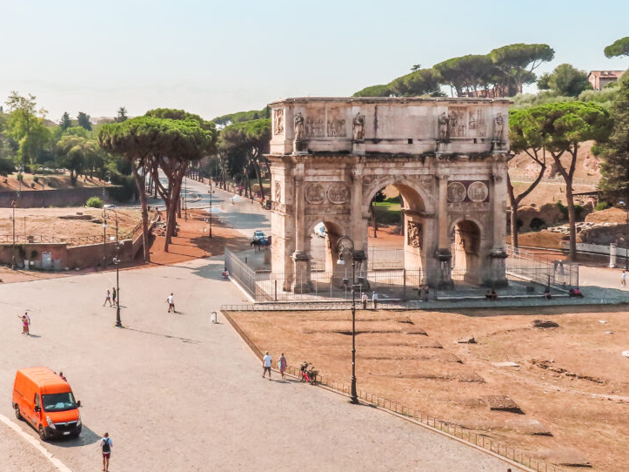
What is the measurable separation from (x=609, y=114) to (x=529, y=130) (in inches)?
260

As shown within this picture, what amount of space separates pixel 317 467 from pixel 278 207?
28419mm

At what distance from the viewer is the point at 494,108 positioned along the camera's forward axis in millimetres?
50099

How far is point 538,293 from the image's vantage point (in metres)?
49.4

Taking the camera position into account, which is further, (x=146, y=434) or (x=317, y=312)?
(x=317, y=312)

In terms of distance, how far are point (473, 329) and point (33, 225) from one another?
1646 inches

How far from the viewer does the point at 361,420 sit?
26281 mm

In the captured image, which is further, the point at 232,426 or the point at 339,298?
the point at 339,298

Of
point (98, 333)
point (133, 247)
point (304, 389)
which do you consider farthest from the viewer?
point (133, 247)

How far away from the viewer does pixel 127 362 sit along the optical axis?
107ft

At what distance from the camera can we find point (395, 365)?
3409 centimetres

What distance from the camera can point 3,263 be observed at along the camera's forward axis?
57.2 meters

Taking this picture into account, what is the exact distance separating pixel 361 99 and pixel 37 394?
95.8ft

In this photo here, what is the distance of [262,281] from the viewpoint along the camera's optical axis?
166 feet

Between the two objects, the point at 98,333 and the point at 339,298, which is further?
the point at 339,298

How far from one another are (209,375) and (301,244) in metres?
18.1

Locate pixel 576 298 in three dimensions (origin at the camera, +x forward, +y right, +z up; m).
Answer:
(48.64, 16.06, -3.83)

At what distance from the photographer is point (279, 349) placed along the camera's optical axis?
117ft

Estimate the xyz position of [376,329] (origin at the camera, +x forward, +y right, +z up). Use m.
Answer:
(39.93, 3.14, -4.76)

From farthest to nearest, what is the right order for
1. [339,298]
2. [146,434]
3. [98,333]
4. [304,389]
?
[339,298] → [98,333] → [304,389] → [146,434]

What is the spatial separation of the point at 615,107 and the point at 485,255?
3067 centimetres

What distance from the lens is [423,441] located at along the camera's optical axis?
24.4 m

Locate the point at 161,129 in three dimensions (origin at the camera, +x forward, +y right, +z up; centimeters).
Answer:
(6095, -1190, 828)
